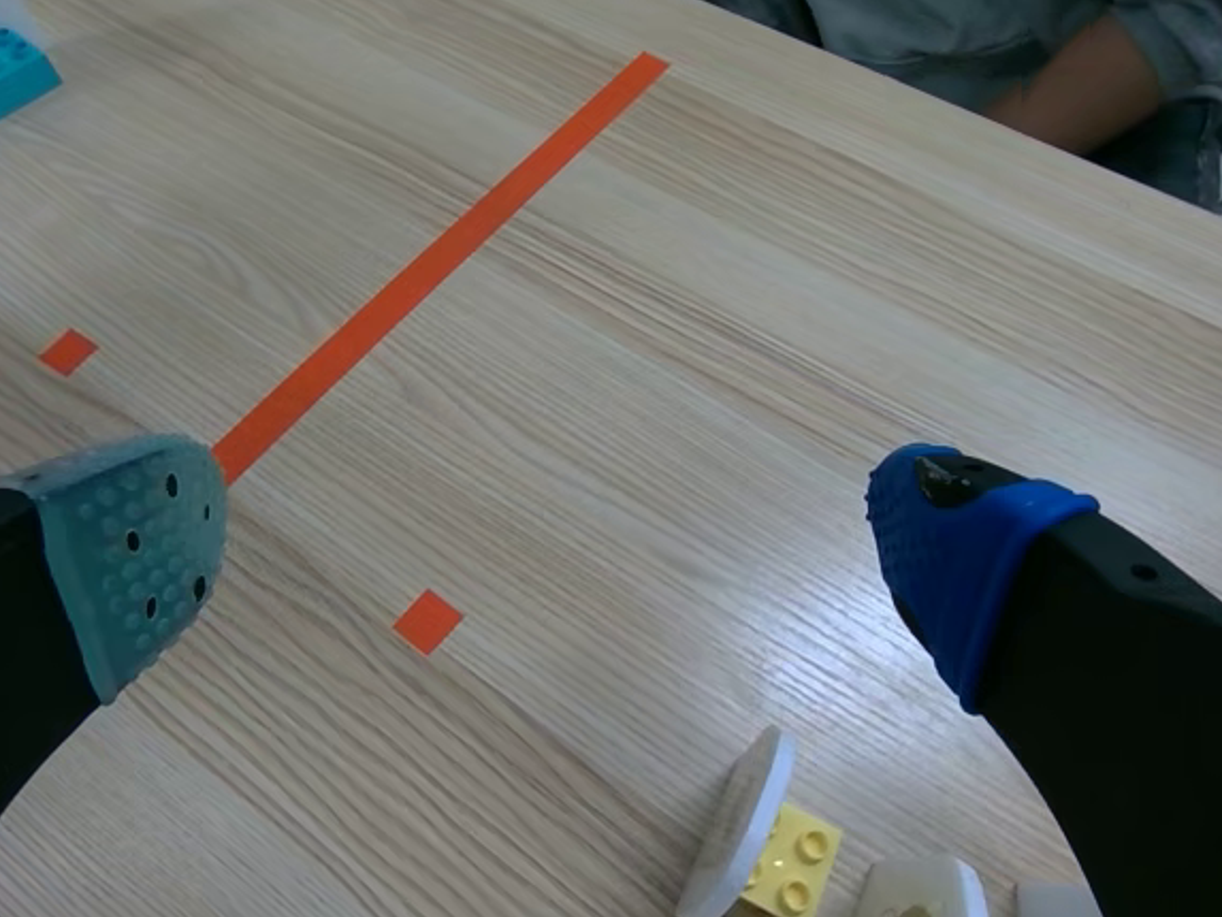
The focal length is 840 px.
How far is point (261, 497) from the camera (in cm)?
34.2
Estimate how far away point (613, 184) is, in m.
0.430
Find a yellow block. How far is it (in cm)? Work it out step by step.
Pixel: (785, 888)
Edges: (773, 916), (819, 820)
Apparent size = sqrt((819 - 773)^2 + (916 - 820)^2) = 106 px
Real size: about 3.2 cm
Distance = focal length * real size / apparent size = 840 * 3.2 / 106 = 25.4 cm
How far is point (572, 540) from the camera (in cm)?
33.5
